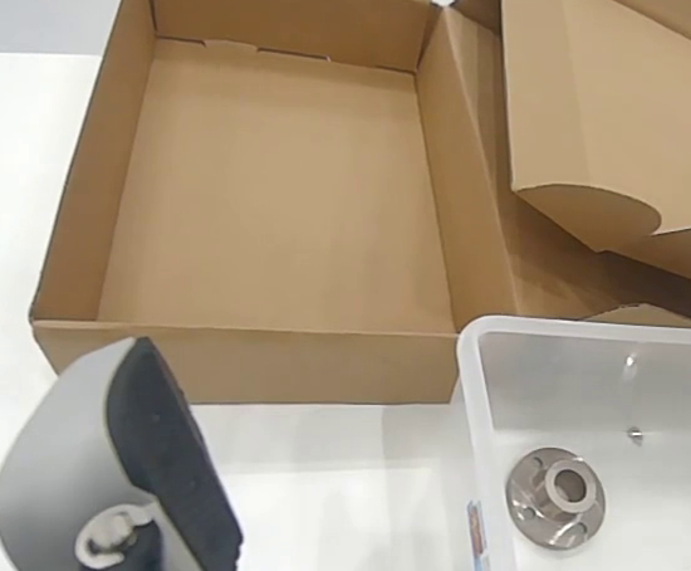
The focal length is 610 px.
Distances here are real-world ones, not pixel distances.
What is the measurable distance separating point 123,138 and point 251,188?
0.083 meters

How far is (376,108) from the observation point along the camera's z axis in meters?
0.493

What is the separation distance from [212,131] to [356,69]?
13.8 centimetres

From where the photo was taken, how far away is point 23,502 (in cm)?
8.6

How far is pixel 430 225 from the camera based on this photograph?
16.92 inches

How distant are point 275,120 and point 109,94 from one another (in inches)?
4.68

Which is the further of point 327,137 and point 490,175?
point 327,137

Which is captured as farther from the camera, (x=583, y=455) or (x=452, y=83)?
(x=452, y=83)

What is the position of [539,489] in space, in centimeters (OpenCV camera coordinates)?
(10.3, 10.9, 30.3)

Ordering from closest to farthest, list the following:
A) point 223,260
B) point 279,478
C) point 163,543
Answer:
1. point 163,543
2. point 279,478
3. point 223,260

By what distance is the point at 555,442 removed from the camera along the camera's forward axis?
1.097 feet

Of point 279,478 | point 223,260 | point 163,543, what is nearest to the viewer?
point 163,543

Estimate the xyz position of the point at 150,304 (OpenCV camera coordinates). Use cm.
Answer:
(-11.1, 1.2, 36.3)

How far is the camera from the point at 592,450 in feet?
1.099

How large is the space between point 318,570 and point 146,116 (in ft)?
1.080

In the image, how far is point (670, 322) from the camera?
0.301 meters

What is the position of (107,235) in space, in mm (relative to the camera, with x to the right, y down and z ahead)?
(-138, -28, 375)

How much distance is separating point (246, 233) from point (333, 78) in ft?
0.572

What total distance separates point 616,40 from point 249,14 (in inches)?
10.97

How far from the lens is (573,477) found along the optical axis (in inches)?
12.26

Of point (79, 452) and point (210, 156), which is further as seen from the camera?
point (210, 156)

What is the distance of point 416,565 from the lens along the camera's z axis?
28.6 centimetres

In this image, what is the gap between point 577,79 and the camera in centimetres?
40.1
